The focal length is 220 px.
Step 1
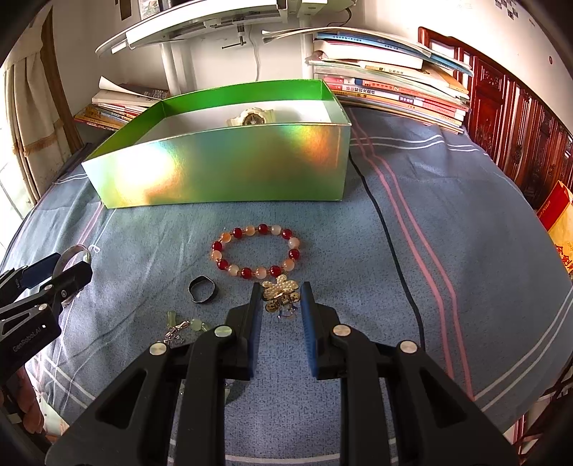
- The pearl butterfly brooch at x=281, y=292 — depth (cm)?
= 12.5
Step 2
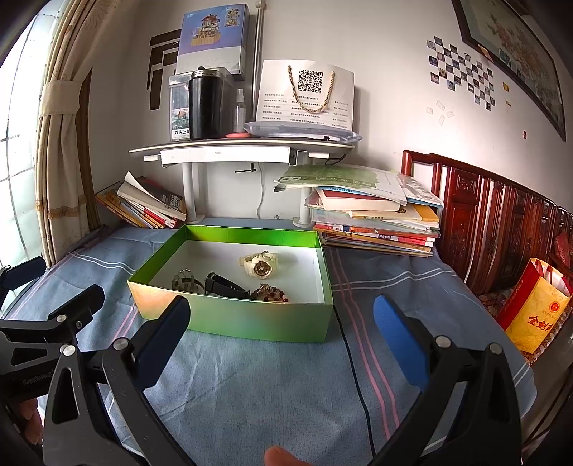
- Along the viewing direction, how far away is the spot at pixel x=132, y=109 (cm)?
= 54.7
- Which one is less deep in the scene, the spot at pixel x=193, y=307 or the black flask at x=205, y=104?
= spot at pixel x=193, y=307
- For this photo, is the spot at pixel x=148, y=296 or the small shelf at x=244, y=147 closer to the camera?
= spot at pixel x=148, y=296
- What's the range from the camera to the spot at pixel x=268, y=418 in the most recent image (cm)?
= 16.8
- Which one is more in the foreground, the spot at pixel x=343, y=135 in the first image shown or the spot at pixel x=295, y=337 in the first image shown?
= spot at pixel x=295, y=337 in the first image shown
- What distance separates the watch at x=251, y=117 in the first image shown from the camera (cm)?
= 26.8
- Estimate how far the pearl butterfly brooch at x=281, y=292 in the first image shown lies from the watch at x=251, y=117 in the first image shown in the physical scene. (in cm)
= 24.3
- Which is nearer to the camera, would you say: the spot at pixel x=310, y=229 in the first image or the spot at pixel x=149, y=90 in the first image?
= spot at pixel x=310, y=229 in the first image
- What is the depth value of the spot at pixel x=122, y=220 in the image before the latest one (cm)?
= 20.0
